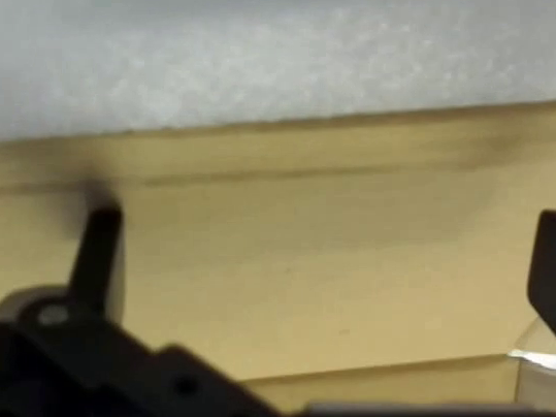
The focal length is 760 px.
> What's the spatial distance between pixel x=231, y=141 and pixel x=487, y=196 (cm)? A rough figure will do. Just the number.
7
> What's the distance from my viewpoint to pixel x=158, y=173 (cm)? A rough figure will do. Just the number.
14
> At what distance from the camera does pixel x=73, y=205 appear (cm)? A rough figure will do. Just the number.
15
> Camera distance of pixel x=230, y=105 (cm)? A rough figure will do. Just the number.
13
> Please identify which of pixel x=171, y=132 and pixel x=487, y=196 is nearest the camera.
pixel x=171, y=132
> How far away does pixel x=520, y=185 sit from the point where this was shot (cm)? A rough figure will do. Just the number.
17
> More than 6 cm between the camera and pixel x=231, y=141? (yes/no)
Yes.
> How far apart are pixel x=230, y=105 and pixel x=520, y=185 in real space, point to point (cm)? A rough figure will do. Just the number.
8
